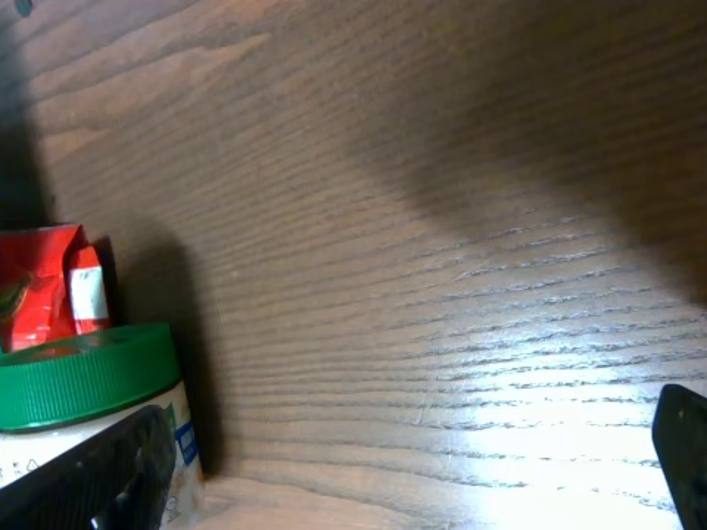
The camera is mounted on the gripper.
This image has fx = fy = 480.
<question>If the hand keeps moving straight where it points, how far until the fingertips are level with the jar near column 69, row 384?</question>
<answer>0.061 metres.</answer>
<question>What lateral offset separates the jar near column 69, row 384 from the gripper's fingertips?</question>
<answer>Left: 0.117 metres.</answer>
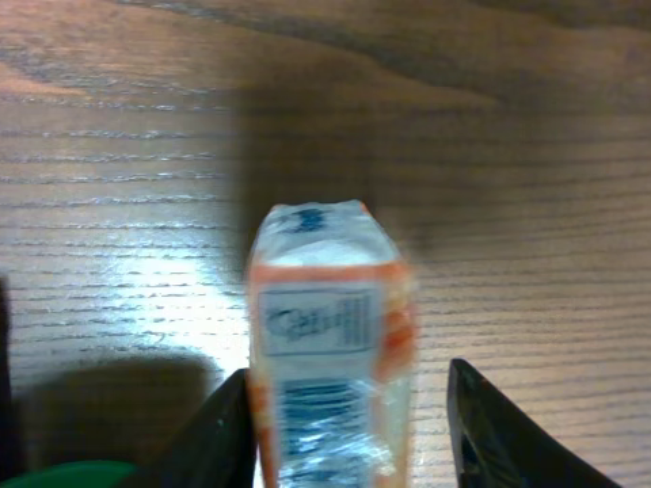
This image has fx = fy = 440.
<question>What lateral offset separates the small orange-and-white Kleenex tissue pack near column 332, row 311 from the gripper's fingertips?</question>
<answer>Left: 0.001 metres.</answer>
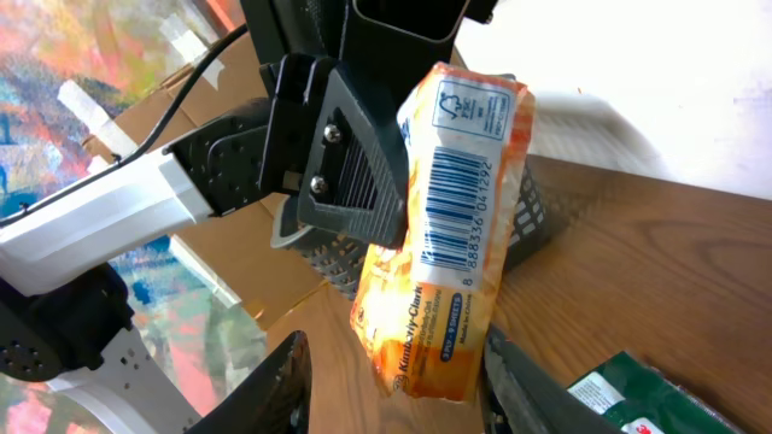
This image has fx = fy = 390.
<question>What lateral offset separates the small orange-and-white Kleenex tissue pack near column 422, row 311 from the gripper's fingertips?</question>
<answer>Right: 0.010 metres.</answer>
